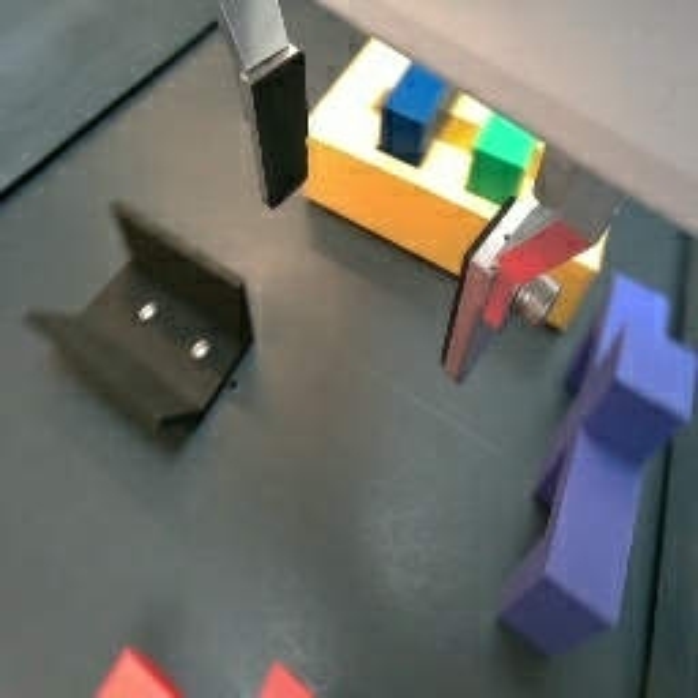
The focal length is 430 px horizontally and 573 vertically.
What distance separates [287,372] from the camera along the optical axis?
30.2cm

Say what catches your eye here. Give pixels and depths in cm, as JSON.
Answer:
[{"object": "board", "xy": [380, 205], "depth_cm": 34.2}, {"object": "fixture", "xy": [154, 325], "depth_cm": 31.0}]

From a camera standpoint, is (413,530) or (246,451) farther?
(246,451)

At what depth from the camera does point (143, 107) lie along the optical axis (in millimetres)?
445

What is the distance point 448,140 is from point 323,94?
16.3 cm

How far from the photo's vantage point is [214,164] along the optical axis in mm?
403

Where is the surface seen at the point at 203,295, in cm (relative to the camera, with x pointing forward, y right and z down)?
(30.1, -9.8, -2.8)

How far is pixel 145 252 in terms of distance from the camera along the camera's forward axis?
12.39 inches

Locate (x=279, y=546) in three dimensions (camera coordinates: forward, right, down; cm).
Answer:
(24.9, -3.6, 8.7)

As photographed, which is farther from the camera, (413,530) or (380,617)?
(413,530)

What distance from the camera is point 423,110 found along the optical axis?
1.013 feet

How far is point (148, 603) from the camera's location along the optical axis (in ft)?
0.767

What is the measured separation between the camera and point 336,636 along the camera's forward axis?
22.8cm

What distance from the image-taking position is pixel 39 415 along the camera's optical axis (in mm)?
283

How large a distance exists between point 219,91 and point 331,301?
25.6cm

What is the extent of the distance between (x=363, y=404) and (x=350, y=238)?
4.81 inches

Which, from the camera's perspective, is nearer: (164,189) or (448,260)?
(448,260)

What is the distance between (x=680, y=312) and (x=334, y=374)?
0.903 ft
